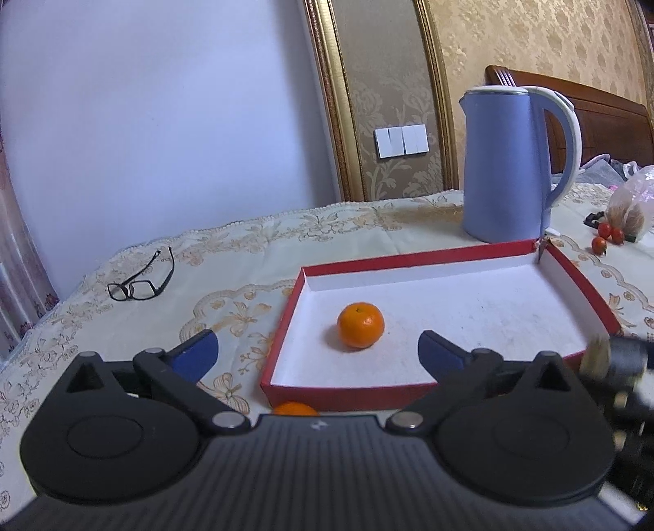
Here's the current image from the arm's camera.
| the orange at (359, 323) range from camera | 261mm |
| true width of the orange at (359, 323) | 43mm |
